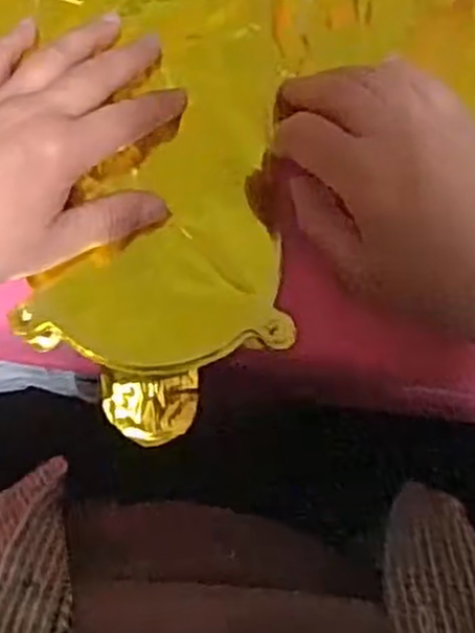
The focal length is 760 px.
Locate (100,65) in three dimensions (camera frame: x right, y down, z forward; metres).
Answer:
(-0.064, -0.119, 0.341)

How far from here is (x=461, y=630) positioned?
280mm

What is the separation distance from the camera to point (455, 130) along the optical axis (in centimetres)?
33.3

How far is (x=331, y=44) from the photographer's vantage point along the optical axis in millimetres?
380

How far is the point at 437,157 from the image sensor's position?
1.049 feet

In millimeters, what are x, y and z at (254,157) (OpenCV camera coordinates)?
(8, -81, 379)

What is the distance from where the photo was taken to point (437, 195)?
313 mm

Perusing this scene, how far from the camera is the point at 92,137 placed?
320mm

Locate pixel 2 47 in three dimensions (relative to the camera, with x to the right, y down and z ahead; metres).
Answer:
(-0.111, -0.128, 0.337)

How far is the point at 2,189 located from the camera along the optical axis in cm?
29.5

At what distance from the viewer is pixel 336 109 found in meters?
0.33

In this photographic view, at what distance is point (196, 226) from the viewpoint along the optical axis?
0.38 meters
